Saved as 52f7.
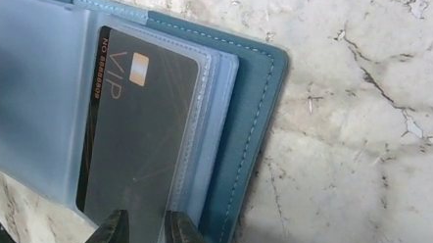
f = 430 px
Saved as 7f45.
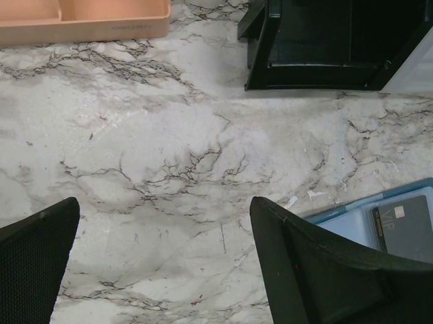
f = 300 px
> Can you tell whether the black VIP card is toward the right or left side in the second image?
right
